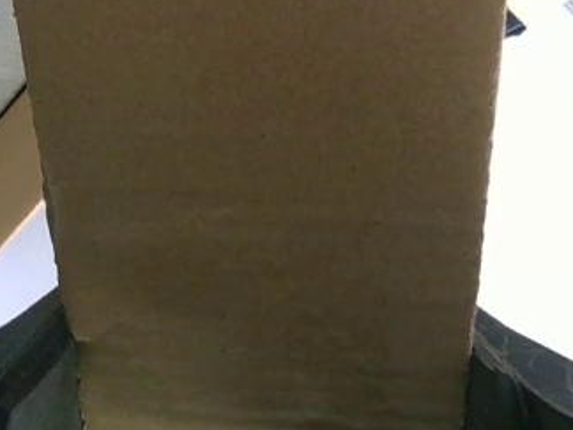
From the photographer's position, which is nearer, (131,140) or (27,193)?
(131,140)

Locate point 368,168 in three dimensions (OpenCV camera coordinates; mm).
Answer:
(10, -5, 83)

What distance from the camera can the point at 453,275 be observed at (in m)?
0.089

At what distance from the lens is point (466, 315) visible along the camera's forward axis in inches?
3.61

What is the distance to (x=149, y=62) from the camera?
7.9 cm

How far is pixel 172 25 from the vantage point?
7.7cm

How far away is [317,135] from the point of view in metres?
0.081

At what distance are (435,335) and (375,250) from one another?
15 mm

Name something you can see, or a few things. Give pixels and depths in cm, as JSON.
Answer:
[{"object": "box", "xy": [259, 121], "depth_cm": 8.1}]

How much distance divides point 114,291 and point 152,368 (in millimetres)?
14

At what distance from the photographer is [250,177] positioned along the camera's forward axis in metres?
0.084

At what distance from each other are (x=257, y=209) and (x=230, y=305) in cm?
1.5

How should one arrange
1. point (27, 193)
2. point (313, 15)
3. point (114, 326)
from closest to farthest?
point (313, 15) < point (114, 326) < point (27, 193)

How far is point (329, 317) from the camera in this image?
0.093m

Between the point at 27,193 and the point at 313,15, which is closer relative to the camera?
the point at 313,15

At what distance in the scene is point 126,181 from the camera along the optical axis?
0.283ft

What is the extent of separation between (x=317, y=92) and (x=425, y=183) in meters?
0.017

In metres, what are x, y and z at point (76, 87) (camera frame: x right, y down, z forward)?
(-0.025, -0.015, 0.082)
